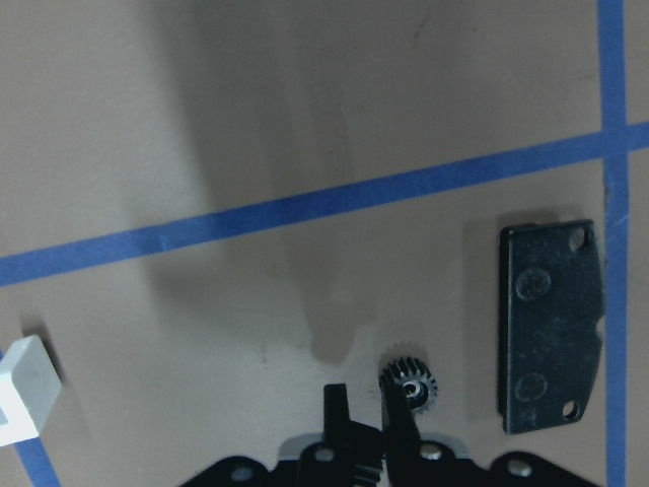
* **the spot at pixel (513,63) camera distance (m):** 0.165
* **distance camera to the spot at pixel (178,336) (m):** 0.176
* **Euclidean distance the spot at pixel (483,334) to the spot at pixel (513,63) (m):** 0.104
